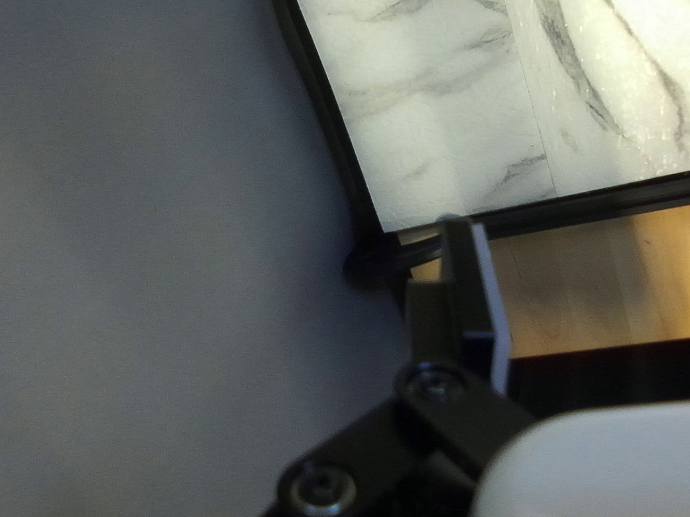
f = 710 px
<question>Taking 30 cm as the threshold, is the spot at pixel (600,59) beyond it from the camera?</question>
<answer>yep</answer>
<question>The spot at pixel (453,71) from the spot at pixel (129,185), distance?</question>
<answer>around 27.2 cm</answer>
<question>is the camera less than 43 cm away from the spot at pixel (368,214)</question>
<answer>nope</answer>
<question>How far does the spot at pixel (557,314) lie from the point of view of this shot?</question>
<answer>around 64.5 cm</answer>
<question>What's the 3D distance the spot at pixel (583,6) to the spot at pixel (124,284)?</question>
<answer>around 36.6 cm</answer>
